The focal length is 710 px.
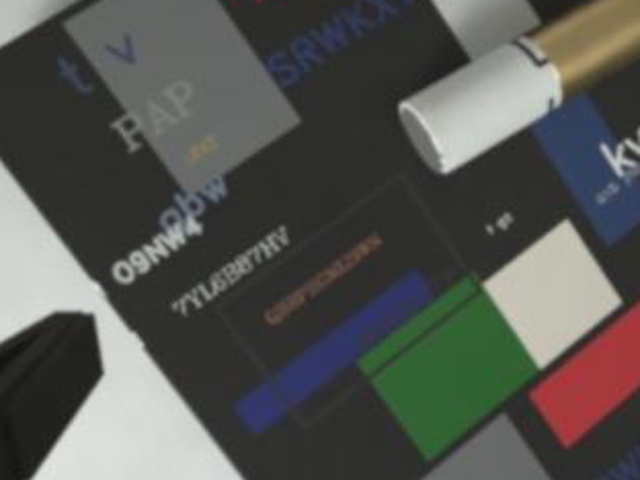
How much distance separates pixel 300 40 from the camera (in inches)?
6.23

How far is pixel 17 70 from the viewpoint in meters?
0.153

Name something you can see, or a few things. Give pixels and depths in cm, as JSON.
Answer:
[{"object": "battery", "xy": [538, 70], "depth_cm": 14.6}, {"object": "box", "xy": [571, 245], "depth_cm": 16.9}]

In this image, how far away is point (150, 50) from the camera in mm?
155

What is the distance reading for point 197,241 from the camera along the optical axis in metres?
0.160

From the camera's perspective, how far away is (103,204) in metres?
0.157
